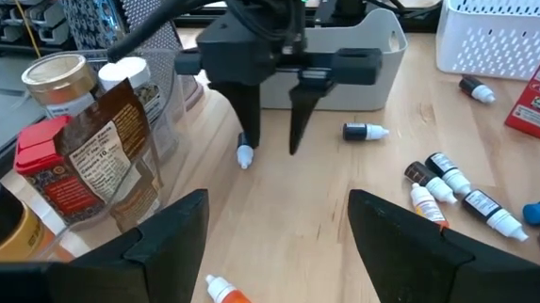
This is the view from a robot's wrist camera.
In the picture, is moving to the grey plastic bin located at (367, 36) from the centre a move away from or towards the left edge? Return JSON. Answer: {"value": "away from"}
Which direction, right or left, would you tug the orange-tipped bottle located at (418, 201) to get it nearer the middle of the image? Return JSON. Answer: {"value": "left"}
